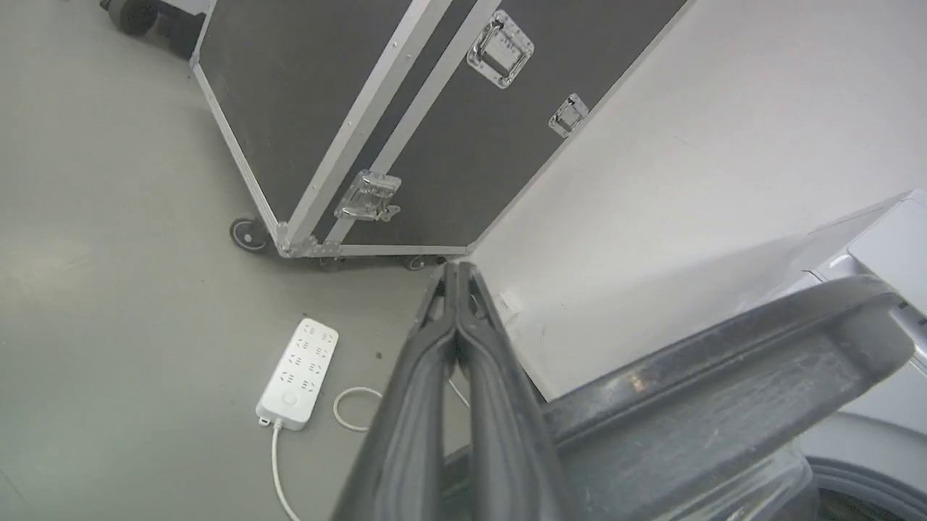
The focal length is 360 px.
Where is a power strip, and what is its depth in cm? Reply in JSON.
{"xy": [294, 386], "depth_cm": 70.1}
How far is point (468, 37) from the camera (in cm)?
67.2
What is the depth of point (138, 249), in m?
0.751
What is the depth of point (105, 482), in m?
0.457
